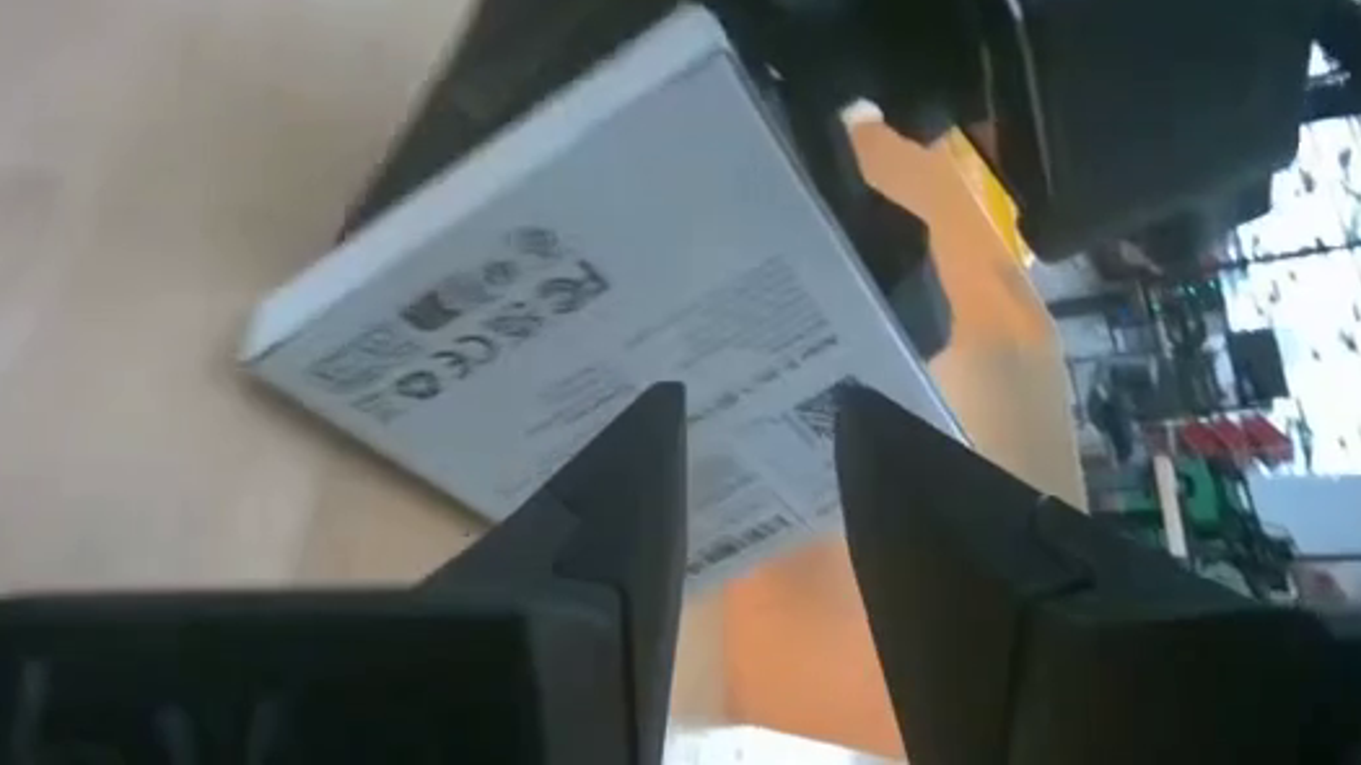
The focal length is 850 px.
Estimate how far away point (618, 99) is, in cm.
11.2
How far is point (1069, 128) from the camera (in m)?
0.107
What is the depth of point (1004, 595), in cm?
6.5
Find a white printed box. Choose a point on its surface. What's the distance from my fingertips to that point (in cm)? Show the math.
Where the fingertips would meet: at (756, 439), depth ≈ 10.9 cm
White printed box: at (569, 216), depth ≈ 11.9 cm
Ahead = object depth - fingertip depth = 11.9 - 10.9 = 1.0 cm
Right of the fingertips ≈ -2.5 cm
Down from the fingertips ≈ -3.0 cm
Distance = √(ahead² + right² + down²) = √(1.0² + (-2.5)² + (-3.0)²) = 4.0 cm
